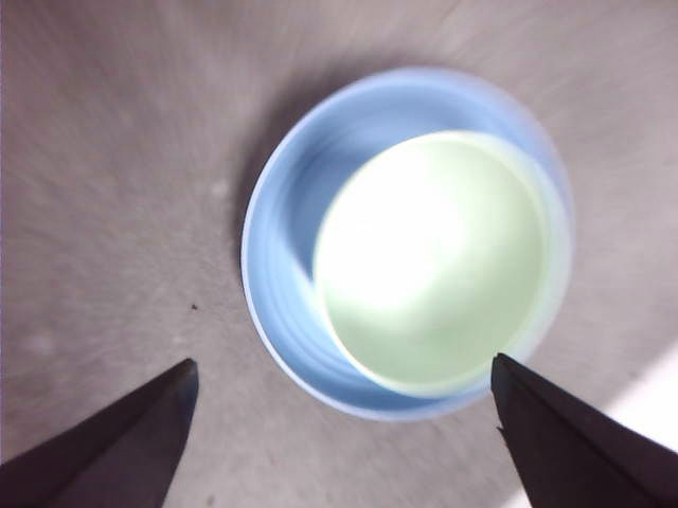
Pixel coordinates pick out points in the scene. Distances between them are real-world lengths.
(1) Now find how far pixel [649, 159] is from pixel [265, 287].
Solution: I'd say 287 mm.
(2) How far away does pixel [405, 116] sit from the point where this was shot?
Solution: Roughly 287 mm from the viewpoint.
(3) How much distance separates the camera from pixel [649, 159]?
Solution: Maybe 347 mm.
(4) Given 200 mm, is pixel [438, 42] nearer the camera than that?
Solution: No
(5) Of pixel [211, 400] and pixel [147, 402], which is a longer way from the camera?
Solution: I think pixel [211, 400].
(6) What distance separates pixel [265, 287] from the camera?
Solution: 278 mm or so.
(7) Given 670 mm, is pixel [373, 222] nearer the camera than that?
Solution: Yes
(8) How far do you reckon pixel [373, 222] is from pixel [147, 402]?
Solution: roughly 207 mm
